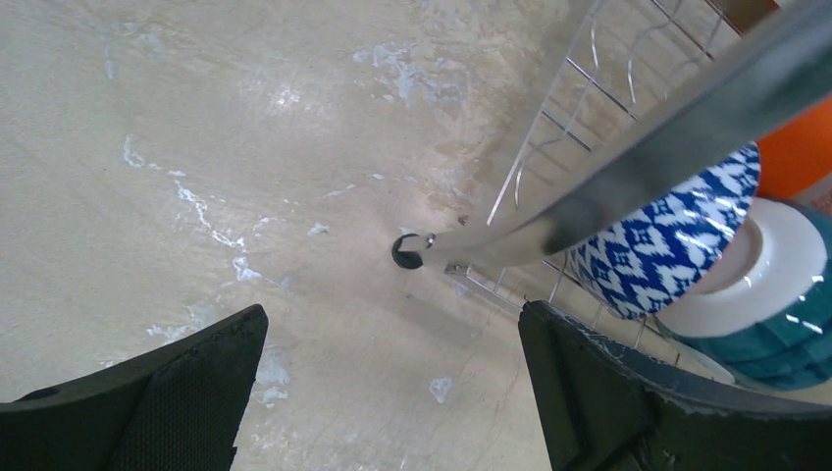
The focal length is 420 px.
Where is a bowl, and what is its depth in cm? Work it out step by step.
Pixel: (646, 259)
Edge pixels: (593, 292), (751, 198)
Size in pixels = √((751 − 593)² + (292 − 198)²) = 184 px
Physical size ≈ 8.3 cm
Depth = focal length × physical size ÷ size in pixels = 420 × 8.3 ÷ 184 = 18.9 cm
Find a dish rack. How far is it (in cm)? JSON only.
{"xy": [643, 44], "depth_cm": 35.1}
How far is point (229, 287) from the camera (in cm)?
24.4
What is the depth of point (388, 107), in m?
0.278
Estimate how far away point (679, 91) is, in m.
0.100
